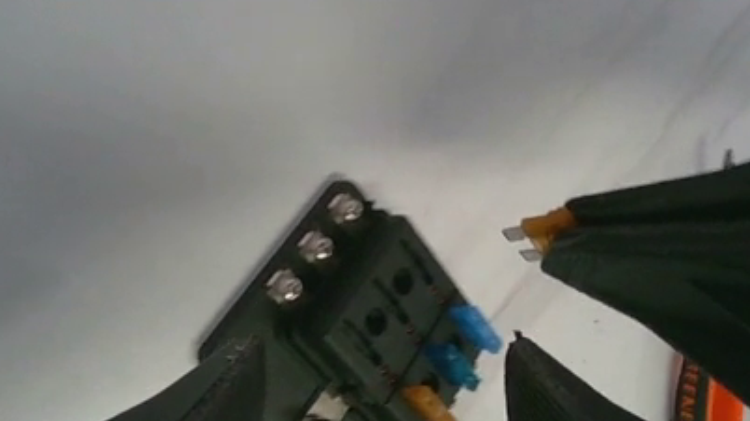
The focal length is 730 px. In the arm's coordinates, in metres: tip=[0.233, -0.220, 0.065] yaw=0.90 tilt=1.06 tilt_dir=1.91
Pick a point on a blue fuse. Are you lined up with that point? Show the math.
Blue fuse: pixel (469, 319)
Going straight down, the gripper lands at: (211, 320)
Offset right in the picture ~ 0.071 m
Offset up in the picture ~ -0.004 m
Picture right, in the arm's axes = (cos(yaw), sin(yaw)) = (cos(0.90), sin(0.90)) = (0.622, 0.783)
Picture up, in the arm's axes = (-sin(yaw), cos(yaw)) = (-0.783, 0.622)
Move = offset right * picture right + offset up * picture up = 0.071 * (0.622, 0.783) + (-0.004) * (-0.783, 0.622) = (0.047, 0.053) m
Target = tip + move = (0.233, -0.220) + (0.047, 0.053) = (0.280, -0.167) m
Distance to move = sqrt(0.047**2 + 0.053**2) = 0.071 m
Lined up (within 0.02 m)? 0.071 >= 0.02, so no
